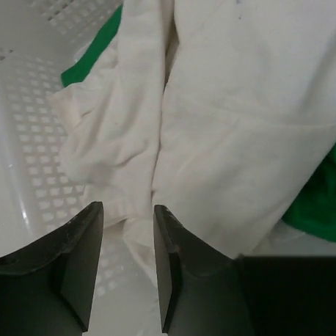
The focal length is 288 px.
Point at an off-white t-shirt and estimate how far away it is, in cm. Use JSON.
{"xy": [235, 132], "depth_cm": 18.2}
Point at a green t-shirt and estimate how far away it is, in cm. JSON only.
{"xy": [332, 197], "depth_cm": 19.2}
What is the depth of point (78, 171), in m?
0.255
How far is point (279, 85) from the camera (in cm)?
16.1
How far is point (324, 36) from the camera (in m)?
0.145
